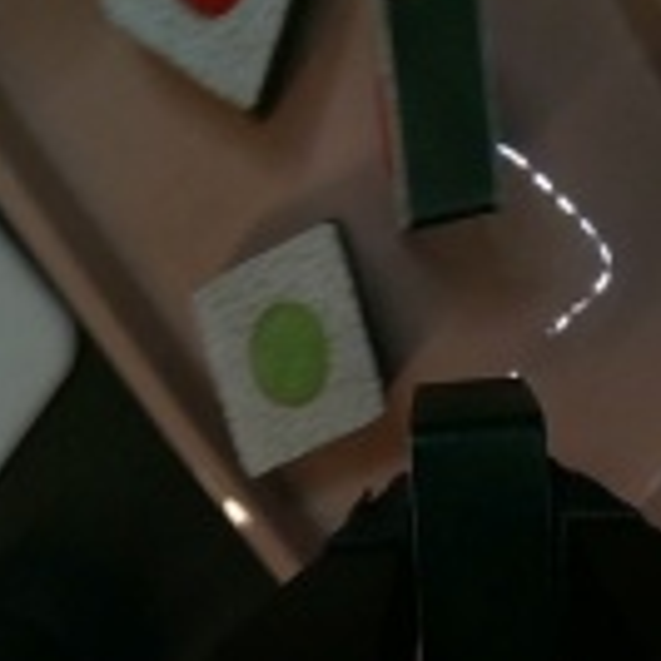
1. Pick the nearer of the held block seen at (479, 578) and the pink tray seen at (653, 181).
the held block
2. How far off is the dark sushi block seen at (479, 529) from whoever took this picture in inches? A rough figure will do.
about 4 inches
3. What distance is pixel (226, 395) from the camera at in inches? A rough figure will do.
about 7 inches
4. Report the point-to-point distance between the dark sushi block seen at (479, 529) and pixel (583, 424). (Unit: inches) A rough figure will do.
about 5 inches
